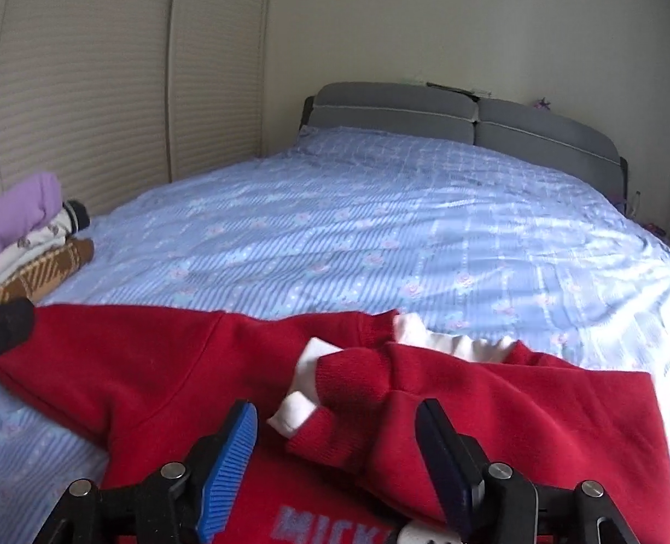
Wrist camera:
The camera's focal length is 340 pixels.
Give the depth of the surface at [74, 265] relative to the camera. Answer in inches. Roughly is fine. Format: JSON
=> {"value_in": 15}
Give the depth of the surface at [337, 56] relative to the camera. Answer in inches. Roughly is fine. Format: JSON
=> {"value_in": 73}
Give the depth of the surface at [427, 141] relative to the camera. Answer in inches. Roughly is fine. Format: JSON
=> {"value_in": 54}
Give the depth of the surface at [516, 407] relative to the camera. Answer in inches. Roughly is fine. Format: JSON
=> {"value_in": 7}
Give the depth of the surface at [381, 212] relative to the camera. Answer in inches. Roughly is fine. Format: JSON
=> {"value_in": 22}
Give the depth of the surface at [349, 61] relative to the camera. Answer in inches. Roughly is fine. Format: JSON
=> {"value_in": 72}
